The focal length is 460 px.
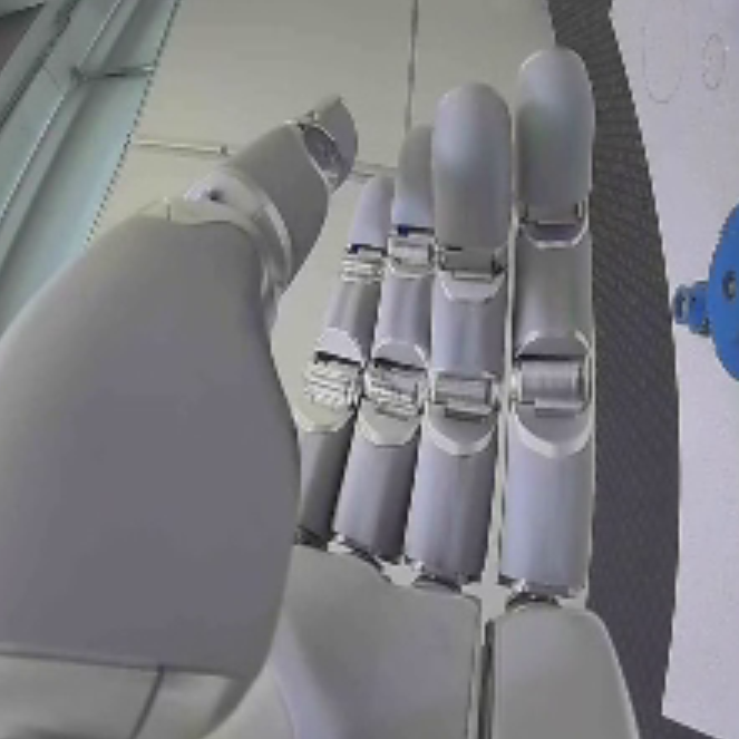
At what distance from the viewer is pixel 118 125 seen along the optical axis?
5.179ft

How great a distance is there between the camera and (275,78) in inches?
50.72

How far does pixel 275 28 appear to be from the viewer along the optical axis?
135.6 centimetres

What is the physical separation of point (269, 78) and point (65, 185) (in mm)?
973

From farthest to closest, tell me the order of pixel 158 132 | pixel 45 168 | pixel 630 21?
pixel 45 168, pixel 158 132, pixel 630 21

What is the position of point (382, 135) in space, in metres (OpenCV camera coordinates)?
(0.054, -0.526, 1.233)

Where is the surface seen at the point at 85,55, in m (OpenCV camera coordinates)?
(-1.374, -1.255, 1.718)

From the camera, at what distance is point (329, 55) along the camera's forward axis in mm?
1319

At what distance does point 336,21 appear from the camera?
1361 millimetres

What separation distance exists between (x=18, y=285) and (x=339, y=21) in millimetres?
1429

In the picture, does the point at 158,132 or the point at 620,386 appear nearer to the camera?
the point at 620,386

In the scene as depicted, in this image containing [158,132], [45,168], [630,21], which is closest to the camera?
[630,21]

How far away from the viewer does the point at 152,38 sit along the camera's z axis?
169.9 centimetres

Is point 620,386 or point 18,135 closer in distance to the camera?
point 620,386

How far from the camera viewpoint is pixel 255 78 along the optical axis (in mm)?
1289

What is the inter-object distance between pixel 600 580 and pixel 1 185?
2.08 meters

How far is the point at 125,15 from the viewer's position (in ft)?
5.80

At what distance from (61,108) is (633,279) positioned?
2.25 meters

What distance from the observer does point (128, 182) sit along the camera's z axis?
1.17m

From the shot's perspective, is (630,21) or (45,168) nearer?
(630,21)

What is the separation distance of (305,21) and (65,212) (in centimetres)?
111.4

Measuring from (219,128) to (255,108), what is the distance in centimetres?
12.5

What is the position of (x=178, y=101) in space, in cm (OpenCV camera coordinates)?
(-59.4, -69.1, 126.1)
